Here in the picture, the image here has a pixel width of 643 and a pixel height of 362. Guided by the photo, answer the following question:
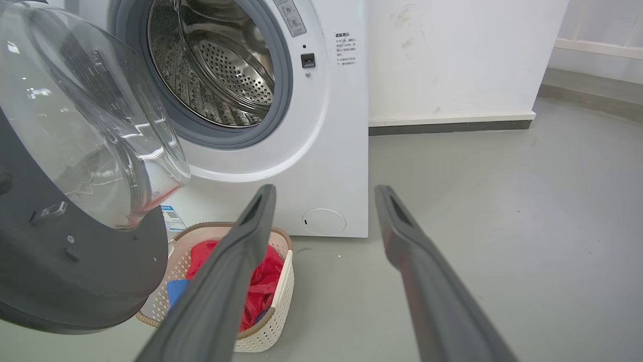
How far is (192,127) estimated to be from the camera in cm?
55.4

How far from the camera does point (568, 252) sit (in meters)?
0.60

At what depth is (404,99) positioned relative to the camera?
100.5cm

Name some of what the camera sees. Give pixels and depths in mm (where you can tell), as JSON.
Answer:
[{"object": "clear glass bowl", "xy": [87, 124]}, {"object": "open steel drum", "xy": [220, 72], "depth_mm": 824}]

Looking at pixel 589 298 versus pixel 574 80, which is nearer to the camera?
pixel 589 298

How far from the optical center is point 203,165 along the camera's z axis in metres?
0.59

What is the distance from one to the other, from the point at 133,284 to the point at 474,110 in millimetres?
1168

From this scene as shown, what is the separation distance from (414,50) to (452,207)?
1.850 feet

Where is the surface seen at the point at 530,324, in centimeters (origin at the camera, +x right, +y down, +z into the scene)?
(42.5, 29.3, 49.6)

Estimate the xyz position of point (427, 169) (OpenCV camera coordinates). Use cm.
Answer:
(38.5, -4.2, 91.1)

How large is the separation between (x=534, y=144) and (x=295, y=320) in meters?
1.04

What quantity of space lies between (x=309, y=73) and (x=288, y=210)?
337mm

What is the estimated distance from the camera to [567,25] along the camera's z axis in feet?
3.68

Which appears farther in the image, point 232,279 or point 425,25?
point 425,25

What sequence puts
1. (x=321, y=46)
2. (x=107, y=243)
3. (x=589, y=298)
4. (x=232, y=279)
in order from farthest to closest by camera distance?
(x=589, y=298) > (x=321, y=46) > (x=107, y=243) > (x=232, y=279)

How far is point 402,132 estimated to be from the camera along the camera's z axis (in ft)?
3.60

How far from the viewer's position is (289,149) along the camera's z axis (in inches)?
21.00

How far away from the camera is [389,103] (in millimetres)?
1019
